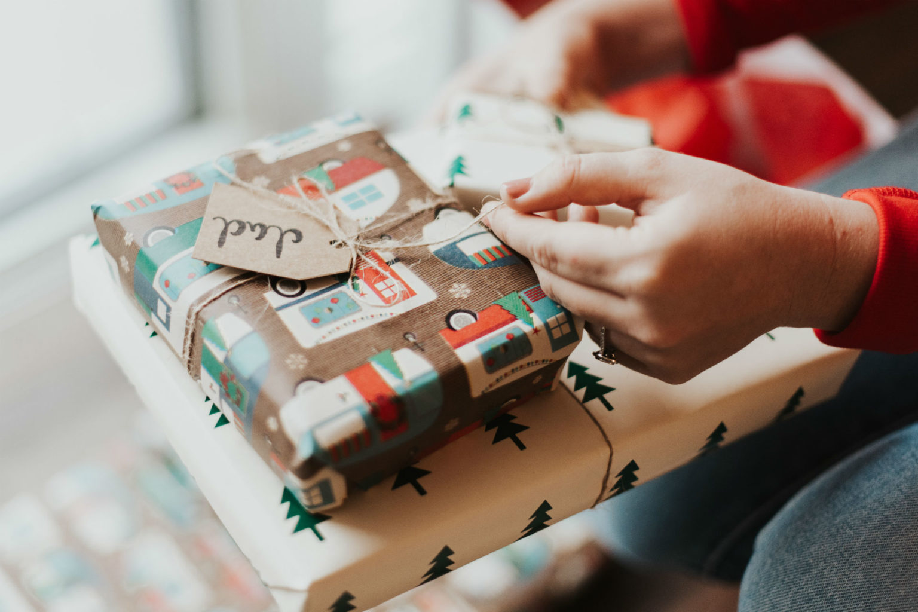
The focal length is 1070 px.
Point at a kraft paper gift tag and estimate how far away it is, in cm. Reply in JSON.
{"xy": [267, 236], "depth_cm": 48.2}
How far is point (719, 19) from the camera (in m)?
0.72
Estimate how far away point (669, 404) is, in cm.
51.0
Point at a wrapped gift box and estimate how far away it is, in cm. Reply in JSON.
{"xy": [342, 330], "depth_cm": 45.2}
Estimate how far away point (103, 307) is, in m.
0.53
